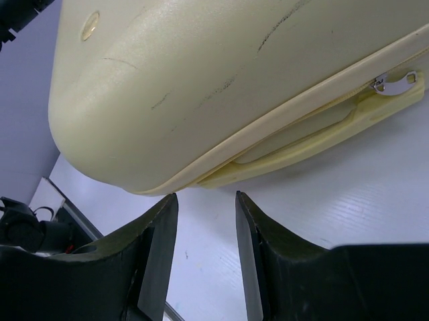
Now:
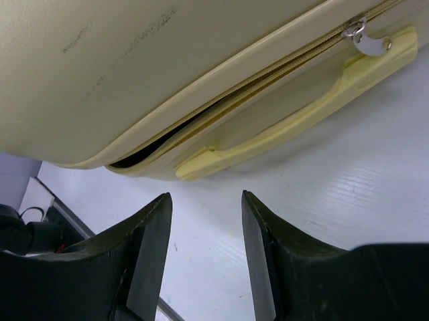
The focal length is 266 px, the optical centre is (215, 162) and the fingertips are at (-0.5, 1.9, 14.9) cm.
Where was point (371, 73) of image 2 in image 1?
[382, 109]
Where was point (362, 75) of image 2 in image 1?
[374, 110]
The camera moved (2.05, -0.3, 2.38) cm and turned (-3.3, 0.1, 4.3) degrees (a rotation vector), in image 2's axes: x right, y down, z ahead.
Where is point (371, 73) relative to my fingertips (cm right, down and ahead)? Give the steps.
Match in image 1: (382, 109)
Lens distortion: small
Without the rotation = (382, 109) rotated by (3.3, -0.1, -4.3) degrees = (379, 80)
Shift in x = 379 − 371 = 8 px, too small to triangulate
Depth by eye ≈ 17.8 cm
Right of the camera ≈ 10.6 cm
Down from the camera ≈ -6.0 cm
From the fingertips = (right, down, depth) − fingertips = (10.6, -6.0, 17.8) − (-0.5, 1.9, 14.9) = (11.1, -7.9, 2.9) cm
If I closed now, would that point be between the fingertips? no
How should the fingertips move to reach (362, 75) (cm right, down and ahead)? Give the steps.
Match in image 1: (374, 110)
Lens distortion: small
Without the rotation = (374, 110) rotated by (3.3, -0.1, -4.3) degrees = (371, 82)
Shift in x = 371 − 362 = 9 px, too small to triangulate
Depth by eye ≈ 17.9 cm
Right of the camera = (x − centre x) × depth ÷ focal length = (362 − 215) × 17.9 ÷ 266 = 9.9 cm
Down from the camera = (y − centre y) × depth ÷ focal length = (75 − 162) × 17.9 ÷ 266 = -5.9 cm
From the fingertips = (right, down, depth) − fingertips = (9.9, -5.9, 17.9) − (-0.5, 1.9, 14.9) = (10.4, -7.8, 3.0) cm
If I closed now, would that point be between the fingertips? no
